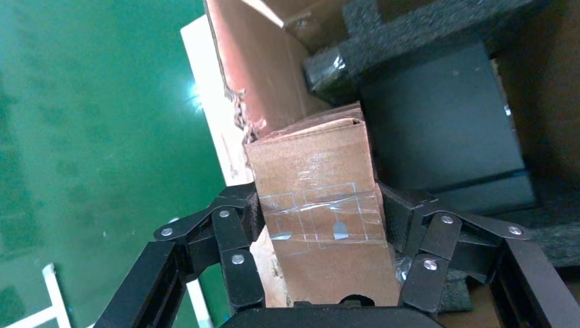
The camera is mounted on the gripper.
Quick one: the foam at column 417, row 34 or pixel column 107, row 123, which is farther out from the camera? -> pixel column 107, row 123
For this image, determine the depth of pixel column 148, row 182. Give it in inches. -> 20.2
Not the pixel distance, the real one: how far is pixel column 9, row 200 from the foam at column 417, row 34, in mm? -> 819
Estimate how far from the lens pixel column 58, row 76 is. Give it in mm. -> 554
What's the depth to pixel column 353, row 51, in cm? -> 35.1
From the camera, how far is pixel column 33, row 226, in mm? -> 614
